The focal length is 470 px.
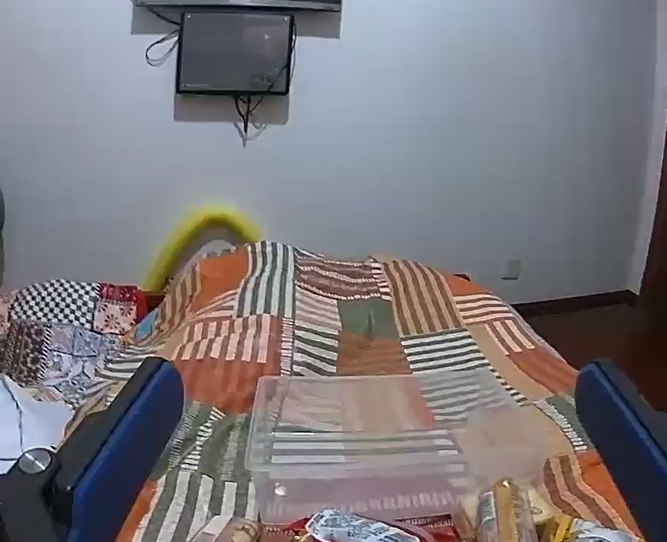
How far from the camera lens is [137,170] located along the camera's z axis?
1.58 m

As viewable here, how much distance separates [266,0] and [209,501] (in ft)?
4.95

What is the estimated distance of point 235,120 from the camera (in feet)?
5.23

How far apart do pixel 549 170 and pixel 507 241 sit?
0.38 m

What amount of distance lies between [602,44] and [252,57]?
1.60 metres

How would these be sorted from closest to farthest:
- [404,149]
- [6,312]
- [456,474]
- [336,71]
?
[456,474] < [6,312] < [336,71] < [404,149]

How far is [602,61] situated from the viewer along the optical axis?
5.864ft

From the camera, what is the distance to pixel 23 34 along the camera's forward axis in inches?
51.48

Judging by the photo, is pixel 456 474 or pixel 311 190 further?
pixel 311 190

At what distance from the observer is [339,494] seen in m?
0.36

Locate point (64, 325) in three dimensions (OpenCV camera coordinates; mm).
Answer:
(-643, 141, 989)

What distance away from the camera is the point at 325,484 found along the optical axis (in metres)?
0.36

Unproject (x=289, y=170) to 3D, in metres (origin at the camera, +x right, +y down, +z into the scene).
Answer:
(-0.163, -0.367, 1.697)

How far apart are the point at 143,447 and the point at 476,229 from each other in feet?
6.47

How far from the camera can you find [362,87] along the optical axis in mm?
1642

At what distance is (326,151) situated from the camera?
1701 mm

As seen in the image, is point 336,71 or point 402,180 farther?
point 402,180

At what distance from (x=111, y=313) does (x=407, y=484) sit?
914 mm

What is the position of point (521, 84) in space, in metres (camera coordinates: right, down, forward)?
(0.782, -0.776, 1.755)

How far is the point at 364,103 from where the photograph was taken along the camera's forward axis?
1665 millimetres

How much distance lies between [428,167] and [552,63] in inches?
29.61

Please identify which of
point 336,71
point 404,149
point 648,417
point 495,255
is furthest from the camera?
point 495,255

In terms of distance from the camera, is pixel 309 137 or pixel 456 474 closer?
pixel 456 474
